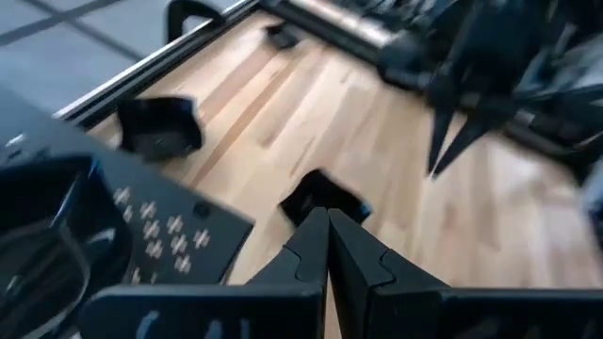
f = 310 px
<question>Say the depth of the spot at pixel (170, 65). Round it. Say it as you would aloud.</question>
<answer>Eighteen inches</answer>
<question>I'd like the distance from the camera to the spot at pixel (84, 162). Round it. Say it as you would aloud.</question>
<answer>Six inches</answer>
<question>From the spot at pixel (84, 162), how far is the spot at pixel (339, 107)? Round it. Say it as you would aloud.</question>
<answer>Seventeen inches</answer>
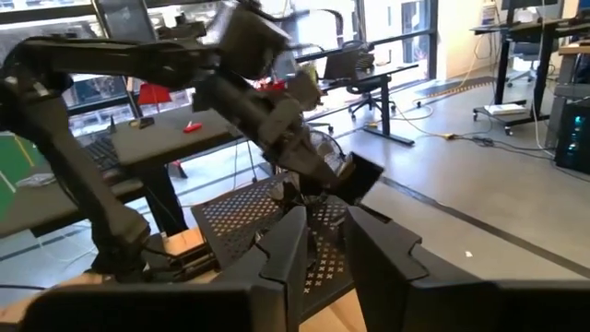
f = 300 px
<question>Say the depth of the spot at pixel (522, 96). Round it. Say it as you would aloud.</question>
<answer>One hundred thirty-five inches</answer>
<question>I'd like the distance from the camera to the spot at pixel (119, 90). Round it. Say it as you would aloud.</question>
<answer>One hundred thirteen inches</answer>
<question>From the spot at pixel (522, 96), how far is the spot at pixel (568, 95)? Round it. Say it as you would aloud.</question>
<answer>Fifty-two inches</answer>
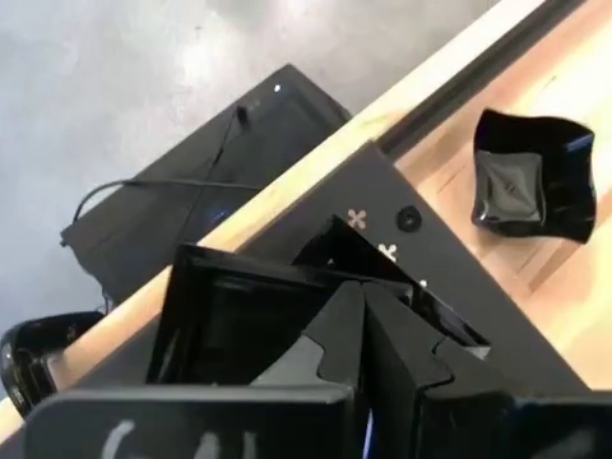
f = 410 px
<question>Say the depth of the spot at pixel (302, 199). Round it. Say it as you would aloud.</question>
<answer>Six inches</answer>
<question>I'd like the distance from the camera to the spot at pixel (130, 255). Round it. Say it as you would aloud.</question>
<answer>Twenty-five inches</answer>
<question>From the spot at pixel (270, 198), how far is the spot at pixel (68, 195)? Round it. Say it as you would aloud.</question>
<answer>Forty-two inches</answer>
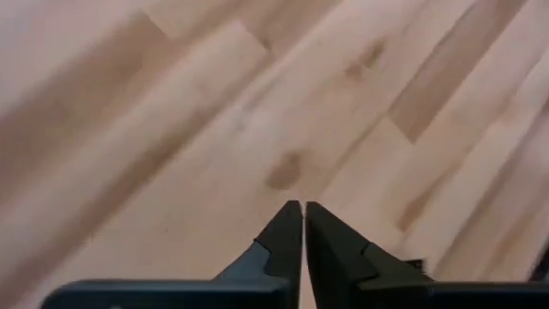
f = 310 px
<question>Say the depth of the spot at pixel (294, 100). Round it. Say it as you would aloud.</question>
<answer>Ten inches</answer>
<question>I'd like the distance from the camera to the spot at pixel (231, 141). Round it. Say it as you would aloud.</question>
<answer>Nine inches</answer>
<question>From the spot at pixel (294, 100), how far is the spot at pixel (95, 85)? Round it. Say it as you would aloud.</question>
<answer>Six inches</answer>
